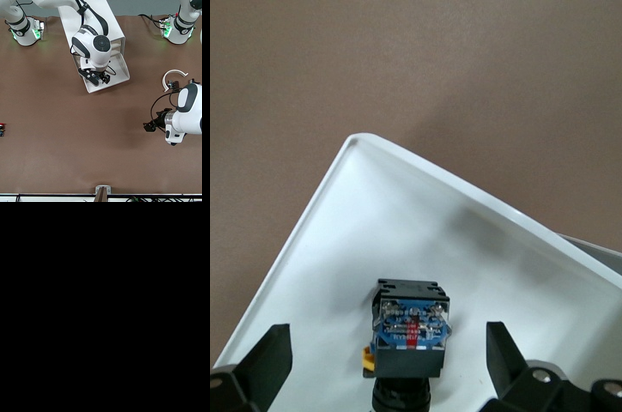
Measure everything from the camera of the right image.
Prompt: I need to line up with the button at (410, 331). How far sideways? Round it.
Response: Just about 1 cm to the right.

